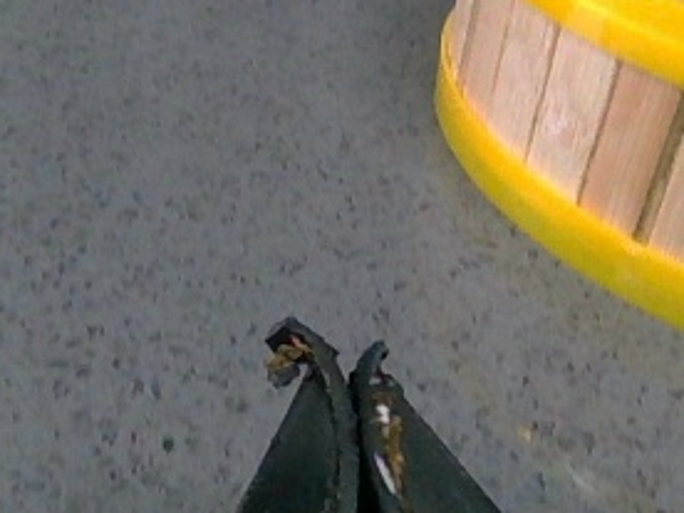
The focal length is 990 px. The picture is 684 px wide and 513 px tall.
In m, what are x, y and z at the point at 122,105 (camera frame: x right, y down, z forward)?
(-0.062, -0.043, 0.273)

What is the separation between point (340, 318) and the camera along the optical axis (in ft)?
0.691

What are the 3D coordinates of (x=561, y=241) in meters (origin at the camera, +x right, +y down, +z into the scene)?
(0.049, -0.004, 0.232)

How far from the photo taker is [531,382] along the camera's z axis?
0.662ft

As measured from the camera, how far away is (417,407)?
192mm

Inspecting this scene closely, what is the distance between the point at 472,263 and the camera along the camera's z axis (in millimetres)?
231

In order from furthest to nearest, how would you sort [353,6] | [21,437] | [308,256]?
1. [353,6]
2. [308,256]
3. [21,437]

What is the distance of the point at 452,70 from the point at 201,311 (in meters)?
0.108

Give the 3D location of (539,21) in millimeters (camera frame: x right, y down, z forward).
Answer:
(43, -52, 220)

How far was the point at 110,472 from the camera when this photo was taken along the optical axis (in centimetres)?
17.0

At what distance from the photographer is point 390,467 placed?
3.31 inches

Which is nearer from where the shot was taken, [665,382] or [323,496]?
[323,496]

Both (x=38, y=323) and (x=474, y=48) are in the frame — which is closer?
(x=38, y=323)

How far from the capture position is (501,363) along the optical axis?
0.673 ft

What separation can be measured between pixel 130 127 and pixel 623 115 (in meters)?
0.127

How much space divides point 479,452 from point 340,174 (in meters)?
0.094

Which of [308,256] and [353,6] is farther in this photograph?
[353,6]

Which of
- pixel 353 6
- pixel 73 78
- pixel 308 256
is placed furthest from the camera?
pixel 353 6

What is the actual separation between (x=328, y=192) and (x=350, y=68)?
7.2cm

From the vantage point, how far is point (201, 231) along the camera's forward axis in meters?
0.229

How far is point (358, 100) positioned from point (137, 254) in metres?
0.098

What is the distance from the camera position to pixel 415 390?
19.6cm

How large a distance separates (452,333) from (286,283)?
3.7 centimetres
